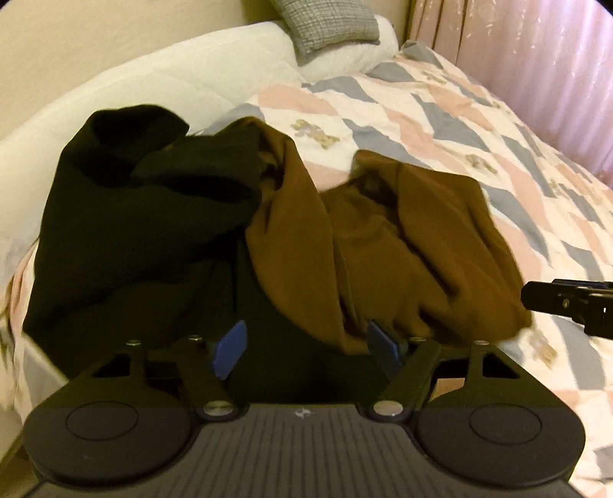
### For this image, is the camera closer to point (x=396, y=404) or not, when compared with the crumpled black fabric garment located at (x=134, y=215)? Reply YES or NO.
YES

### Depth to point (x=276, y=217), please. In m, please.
0.220 m or so.

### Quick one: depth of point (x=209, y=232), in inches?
8.3 in from the camera.

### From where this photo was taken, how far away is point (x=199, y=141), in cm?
It's about 25.2 cm away.

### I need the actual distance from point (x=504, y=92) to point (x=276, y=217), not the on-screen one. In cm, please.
That's roughly 164.9 cm.

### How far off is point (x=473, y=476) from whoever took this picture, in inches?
Estimated at 1.4 in.

